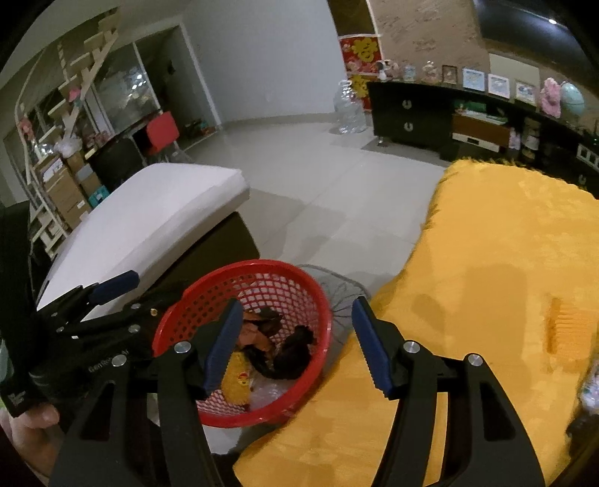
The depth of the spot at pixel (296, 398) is 6.0 inches.
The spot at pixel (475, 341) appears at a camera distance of 6.1 inches.
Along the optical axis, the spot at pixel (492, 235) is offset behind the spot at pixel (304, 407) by 2.6 inches.
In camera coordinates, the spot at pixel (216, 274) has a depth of 11.7 inches.
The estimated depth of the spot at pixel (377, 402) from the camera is 5.9 inches.
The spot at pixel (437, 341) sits 6.7 inches from the camera.
